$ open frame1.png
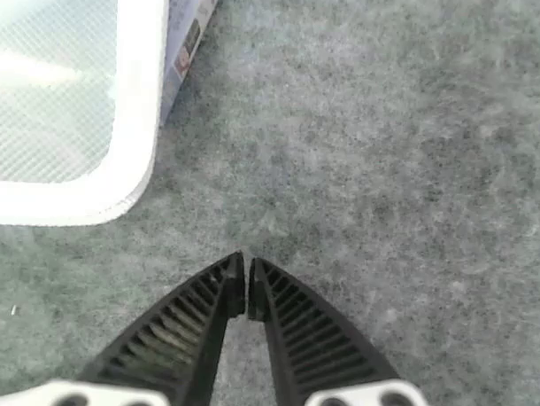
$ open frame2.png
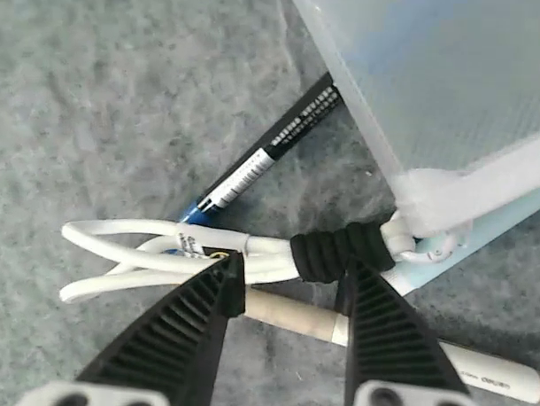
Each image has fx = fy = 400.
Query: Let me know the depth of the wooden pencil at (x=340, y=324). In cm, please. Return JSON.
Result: {"answer_cm": 15.9}
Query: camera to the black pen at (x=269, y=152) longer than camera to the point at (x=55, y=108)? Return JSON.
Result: {"answer": false}
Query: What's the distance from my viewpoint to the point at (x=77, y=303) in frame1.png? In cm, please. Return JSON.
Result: {"answer_cm": 15.5}
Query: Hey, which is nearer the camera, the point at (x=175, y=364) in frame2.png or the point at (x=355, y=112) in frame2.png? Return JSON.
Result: {"answer": "point at (x=175, y=364) in frame2.png"}
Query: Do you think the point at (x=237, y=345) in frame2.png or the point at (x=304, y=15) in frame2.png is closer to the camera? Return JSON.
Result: {"answer": "point at (x=304, y=15) in frame2.png"}
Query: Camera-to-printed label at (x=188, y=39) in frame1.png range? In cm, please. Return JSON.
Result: {"answer_cm": 14.8}
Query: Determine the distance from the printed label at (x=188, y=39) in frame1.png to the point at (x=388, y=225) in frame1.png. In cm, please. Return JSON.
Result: {"answer_cm": 10.1}
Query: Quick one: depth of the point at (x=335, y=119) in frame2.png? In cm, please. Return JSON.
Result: {"answer_cm": 15.3}
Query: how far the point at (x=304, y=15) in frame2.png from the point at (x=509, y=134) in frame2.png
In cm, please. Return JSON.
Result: {"answer_cm": 8.1}
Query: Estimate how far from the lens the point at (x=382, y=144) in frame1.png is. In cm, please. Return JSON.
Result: {"answer_cm": 15.1}
